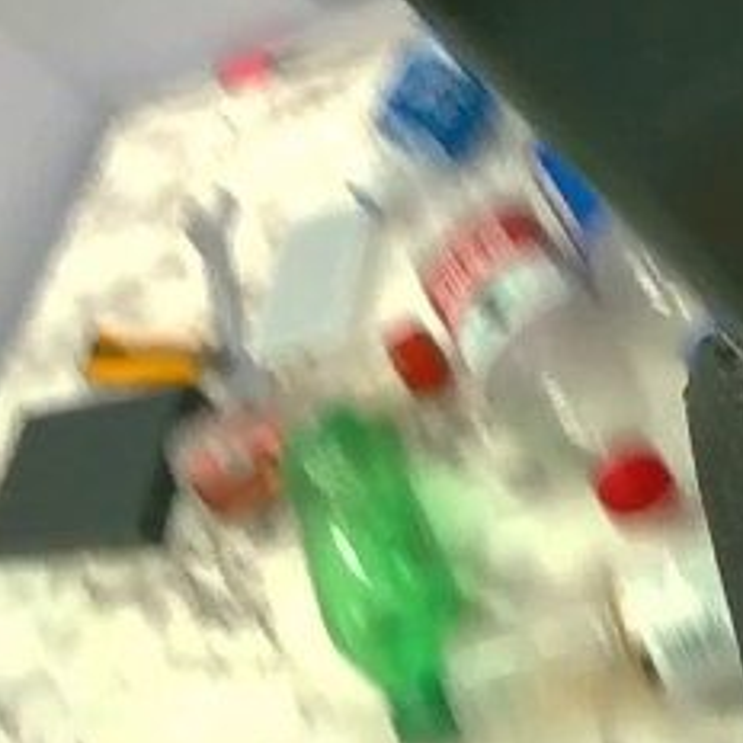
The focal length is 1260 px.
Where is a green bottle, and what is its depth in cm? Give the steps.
Location: (389, 594)
Edge pixels: (319, 603), (444, 554)
Size in the image = sqrt((444 - 319)^2 + (603 - 554)^2) = 134 px
Physical size: about 5.9 cm
Distance = focal length * physical size / size in the image = 1260 * 5.9 / 134 = 55.5 cm
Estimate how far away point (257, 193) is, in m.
0.87
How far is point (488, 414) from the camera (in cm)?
62.7
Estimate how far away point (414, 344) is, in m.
0.63
